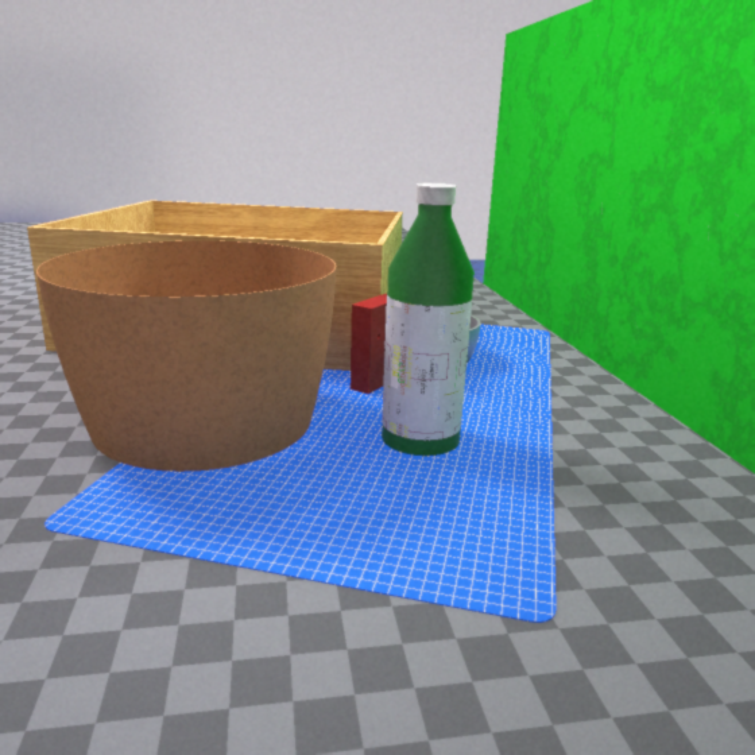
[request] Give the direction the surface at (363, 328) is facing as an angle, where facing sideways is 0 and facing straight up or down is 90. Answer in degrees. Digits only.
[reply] 0
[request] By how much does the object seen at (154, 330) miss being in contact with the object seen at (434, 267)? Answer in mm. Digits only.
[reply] 45
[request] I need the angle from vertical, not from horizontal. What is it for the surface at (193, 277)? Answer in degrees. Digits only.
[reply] 5
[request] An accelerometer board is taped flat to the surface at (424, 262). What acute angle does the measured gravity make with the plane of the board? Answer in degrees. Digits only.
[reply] 27
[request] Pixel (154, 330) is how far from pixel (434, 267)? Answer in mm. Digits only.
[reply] 206
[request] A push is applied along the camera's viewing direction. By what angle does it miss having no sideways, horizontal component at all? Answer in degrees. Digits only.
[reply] 69
